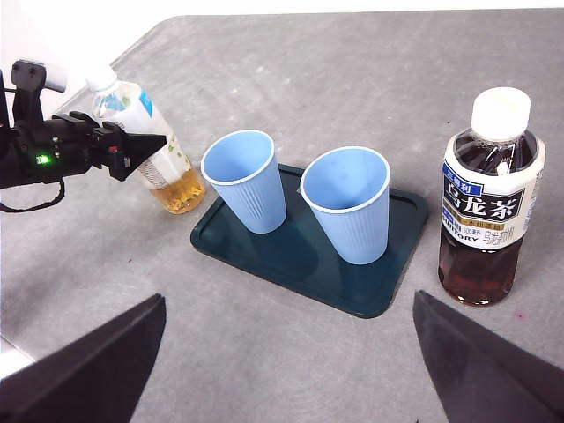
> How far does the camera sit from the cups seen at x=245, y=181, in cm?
The cups seen at x=245, y=181 sits 40.8 cm from the camera.
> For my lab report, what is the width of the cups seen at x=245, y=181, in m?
The cups seen at x=245, y=181 is roughly 0.072 m across.
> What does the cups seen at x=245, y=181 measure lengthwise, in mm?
The maximum extent of the cups seen at x=245, y=181 is roughly 119 mm.
